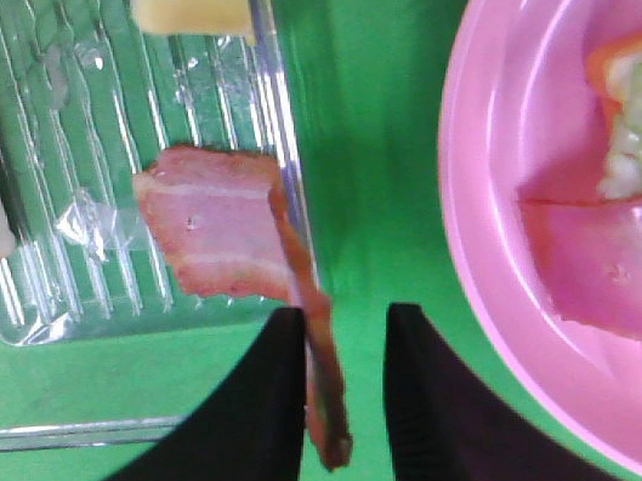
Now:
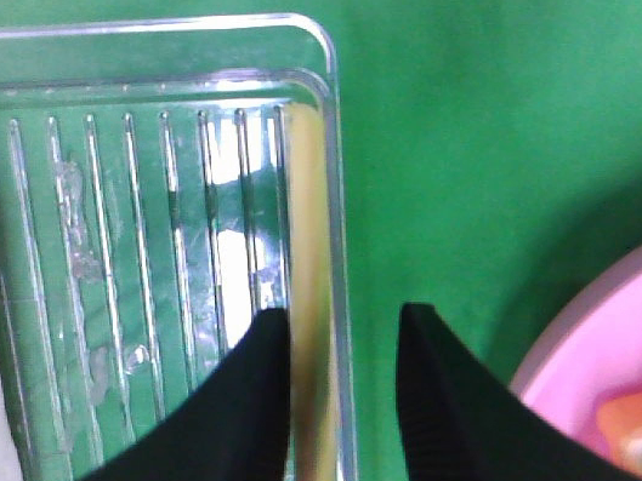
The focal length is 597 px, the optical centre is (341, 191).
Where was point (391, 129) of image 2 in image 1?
out of view
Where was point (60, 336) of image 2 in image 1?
[14, 37]
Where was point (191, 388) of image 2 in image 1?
[149, 86]
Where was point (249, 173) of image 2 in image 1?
out of view
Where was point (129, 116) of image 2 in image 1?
out of view
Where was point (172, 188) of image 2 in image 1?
out of view
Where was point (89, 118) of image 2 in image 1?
out of view
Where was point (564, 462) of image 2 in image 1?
on the gripper
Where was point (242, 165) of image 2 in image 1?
out of view
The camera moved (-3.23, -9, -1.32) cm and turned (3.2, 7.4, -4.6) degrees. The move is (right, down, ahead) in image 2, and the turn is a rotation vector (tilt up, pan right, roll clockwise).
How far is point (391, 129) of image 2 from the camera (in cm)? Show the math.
Same point in image 1: out of view, so can't triangulate
Depth by eye ≈ 17.6 cm
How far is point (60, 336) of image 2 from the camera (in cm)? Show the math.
Same point in image 1: (14, 37)
Lens distortion: small
Corrected for the turn = (14, 37) rotated by (-3.2, -7.4, 4.6) degrees = (-75, 30)
Disparity in y = 30 - 336 = -306 px
Pixels from centre = 30 - 191 = -161 px
Depth = (focal length × move down - pixels from centre × move ahead) / disparity = (597 × (-9) - (-161) × (-1.32)) / (-306) = (-5373 - 212.52) / (-306) = -5585.52 / (-306) = 18.3 cm
